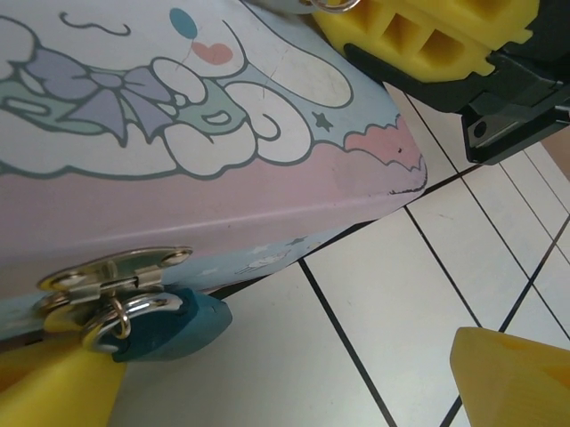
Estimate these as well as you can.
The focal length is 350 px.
Give me the depth of the metal hasp at (109,274).
The metal hasp at (109,274) sits about 58 mm away.
Work out how far the padlock at (169,326) is from the point at (418,35).
About 96 mm, straight-line.
the depth at the padlock at (169,326)?
It's about 83 mm away.
Please tell me the depth of the point at (418,35) as seen from the camera.
It's roughly 90 mm from the lens.
